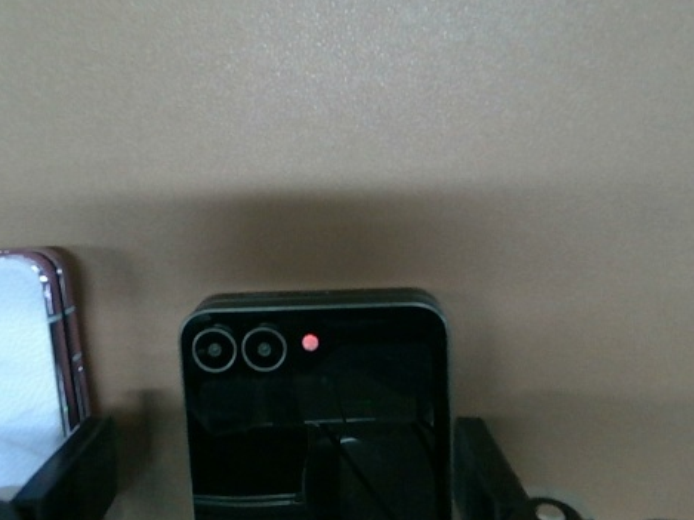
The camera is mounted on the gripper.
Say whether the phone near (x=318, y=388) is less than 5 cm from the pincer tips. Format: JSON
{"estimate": true}

